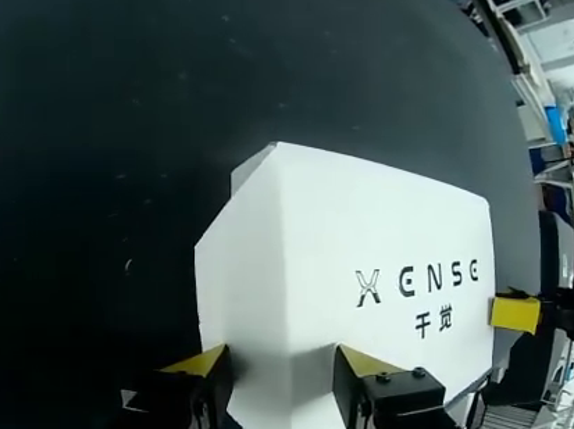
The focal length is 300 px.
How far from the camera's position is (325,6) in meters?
0.202

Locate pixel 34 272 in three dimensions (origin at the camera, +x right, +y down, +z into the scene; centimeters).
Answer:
(-10.7, 2.1, 8.8)

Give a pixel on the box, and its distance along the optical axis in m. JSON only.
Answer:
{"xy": [353, 278], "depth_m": 0.120}

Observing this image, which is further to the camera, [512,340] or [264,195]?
[512,340]

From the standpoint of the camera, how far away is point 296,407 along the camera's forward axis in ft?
0.318

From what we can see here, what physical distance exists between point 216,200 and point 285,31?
0.431ft

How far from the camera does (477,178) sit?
28.7 cm

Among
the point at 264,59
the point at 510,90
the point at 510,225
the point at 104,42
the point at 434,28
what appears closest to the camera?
the point at 104,42

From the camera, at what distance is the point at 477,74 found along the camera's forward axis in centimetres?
37.3

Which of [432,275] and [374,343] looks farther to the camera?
[432,275]

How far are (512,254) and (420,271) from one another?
1.065ft

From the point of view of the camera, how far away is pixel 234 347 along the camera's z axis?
110mm

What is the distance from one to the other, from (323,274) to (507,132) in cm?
52.3

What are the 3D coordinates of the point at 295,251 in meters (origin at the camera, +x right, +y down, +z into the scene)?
(0.003, 0.014, 0.109)

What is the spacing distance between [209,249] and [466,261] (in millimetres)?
168

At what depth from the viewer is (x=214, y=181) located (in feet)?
0.446

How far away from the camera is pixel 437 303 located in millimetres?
150

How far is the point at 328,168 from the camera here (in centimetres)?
12.3
